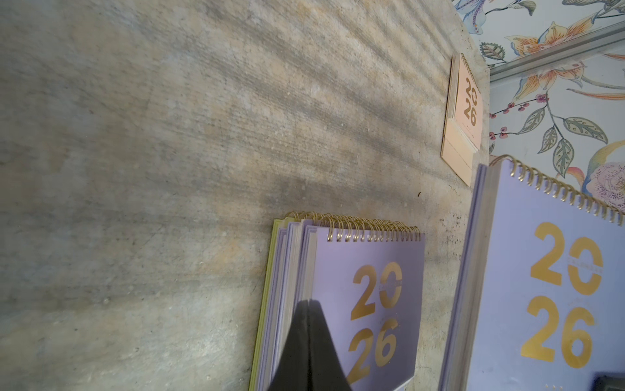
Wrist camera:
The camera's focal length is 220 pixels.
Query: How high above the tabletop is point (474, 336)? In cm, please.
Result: 11.9
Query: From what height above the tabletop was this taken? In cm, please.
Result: 15.9
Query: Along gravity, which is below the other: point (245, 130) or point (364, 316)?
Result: point (245, 130)
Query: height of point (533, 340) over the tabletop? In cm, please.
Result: 13.8
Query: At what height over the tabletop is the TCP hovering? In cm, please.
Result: 8.4
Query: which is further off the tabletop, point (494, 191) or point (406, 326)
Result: point (494, 191)
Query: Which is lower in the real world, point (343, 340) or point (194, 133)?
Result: point (194, 133)
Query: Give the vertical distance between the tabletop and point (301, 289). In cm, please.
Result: 4.5
